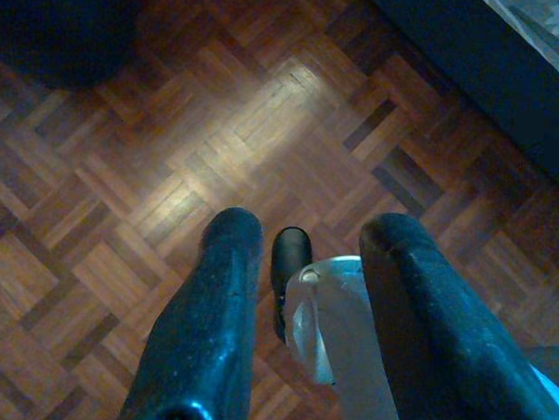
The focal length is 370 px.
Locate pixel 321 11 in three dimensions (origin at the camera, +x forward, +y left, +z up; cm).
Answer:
(68.1, -7.7, 37.0)

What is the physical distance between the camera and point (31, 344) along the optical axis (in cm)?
63.0

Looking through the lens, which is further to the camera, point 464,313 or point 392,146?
point 392,146

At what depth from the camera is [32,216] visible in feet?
2.15

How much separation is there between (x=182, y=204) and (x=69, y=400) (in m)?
0.38

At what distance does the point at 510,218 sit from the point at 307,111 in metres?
0.43

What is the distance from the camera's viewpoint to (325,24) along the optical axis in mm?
680

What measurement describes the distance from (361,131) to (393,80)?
116 millimetres

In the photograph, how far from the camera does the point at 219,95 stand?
66.8 centimetres

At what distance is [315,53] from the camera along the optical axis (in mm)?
677

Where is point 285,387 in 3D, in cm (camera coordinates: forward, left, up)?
(64.2, -1.0, -31.2)

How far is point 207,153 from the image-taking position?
66.0 cm

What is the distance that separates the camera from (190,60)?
67.0 cm

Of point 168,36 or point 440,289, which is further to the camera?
point 168,36

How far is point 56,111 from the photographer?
666 millimetres

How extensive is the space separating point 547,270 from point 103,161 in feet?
2.75

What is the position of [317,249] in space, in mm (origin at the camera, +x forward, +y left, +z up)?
(656, -67, -71)

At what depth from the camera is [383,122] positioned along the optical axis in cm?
67.3

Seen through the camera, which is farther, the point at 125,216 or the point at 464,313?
the point at 125,216

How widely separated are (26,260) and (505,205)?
0.87 metres

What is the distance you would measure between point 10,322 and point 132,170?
331mm
